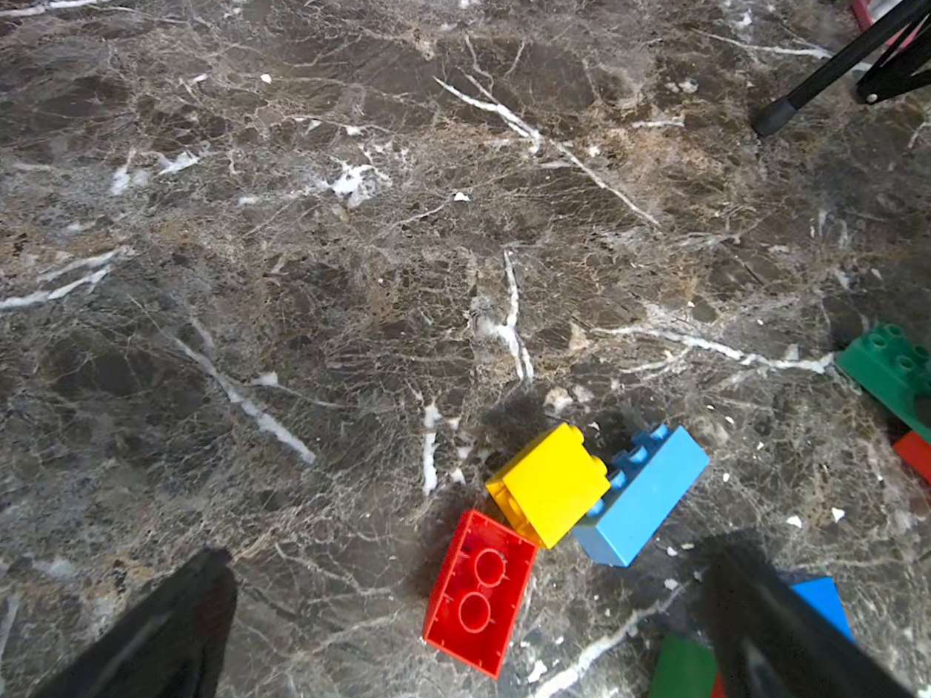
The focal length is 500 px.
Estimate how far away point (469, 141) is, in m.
0.314
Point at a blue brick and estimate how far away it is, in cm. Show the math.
Pixel: (654, 476)
Endpoints: (588, 555), (685, 430)
Span in pixels = √((685 − 588)² + (555 − 430)²) = 158 px
Actual span ≈ 6.9 cm
Distance from the camera = focal length × actual span ÷ span in pixels = 500 × 6.9 ÷ 158 = 21.8 cm
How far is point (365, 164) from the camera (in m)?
0.292
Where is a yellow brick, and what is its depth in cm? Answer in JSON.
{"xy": [550, 482], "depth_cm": 21.2}
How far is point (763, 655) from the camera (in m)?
0.079
